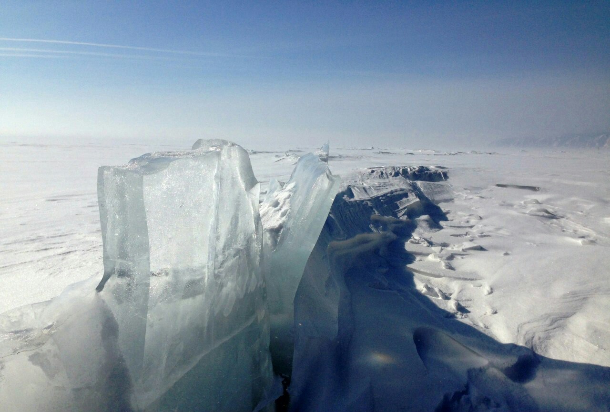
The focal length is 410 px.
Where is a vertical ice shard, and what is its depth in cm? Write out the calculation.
Position in the image: (291, 243)
Endpoints: (275, 369), (308, 154)
Span in pixels = sqrt((308 - 275)^2 + (369 - 154)^2) = 218 px
Actual span: about 95.0 cm
Depth = focal length * actual span / span in pixels = 410 * 95.0 / 218 = 178.7 cm
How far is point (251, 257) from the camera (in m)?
1.548
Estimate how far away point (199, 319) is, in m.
1.373
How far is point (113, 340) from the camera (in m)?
1.271
